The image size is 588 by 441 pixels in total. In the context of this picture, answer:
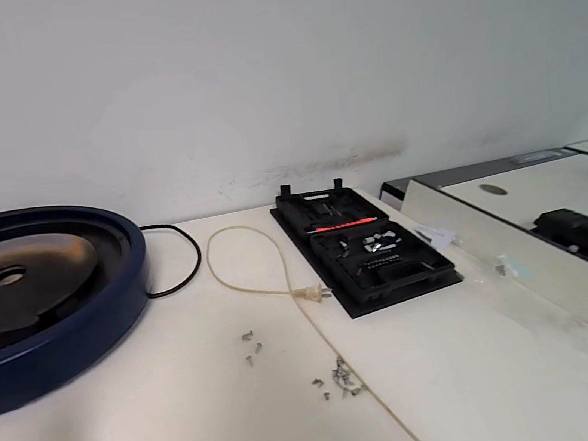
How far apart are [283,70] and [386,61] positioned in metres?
0.55

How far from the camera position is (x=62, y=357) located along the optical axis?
30.7cm

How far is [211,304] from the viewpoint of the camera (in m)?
0.43

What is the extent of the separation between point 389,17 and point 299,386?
1124 mm

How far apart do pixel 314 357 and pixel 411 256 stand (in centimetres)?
31.2

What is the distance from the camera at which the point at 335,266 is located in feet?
1.61

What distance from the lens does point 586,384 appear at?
1.451ft

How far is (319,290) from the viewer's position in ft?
1.51

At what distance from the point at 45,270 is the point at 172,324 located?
0.17 metres

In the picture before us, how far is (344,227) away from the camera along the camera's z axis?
2.015 feet

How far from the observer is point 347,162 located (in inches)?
31.65

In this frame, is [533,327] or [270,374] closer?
[270,374]

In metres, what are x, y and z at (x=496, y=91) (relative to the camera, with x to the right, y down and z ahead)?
(0.595, -0.380, 0.880)

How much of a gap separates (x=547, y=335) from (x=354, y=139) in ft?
1.86

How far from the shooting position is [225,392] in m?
0.34

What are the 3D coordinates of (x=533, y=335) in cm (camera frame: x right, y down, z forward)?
(37.0, 17.8, 46.3)

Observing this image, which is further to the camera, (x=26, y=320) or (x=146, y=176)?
(x=146, y=176)

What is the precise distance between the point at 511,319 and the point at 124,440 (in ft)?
1.79

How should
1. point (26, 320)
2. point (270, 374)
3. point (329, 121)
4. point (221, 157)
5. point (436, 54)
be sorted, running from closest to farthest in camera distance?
point (26, 320), point (270, 374), point (221, 157), point (329, 121), point (436, 54)

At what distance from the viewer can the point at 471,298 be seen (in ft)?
1.71

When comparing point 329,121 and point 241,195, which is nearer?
point 241,195

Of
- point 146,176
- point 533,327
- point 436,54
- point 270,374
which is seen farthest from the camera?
point 436,54

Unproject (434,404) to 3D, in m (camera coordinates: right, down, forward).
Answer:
(0.259, 0.341, 0.553)
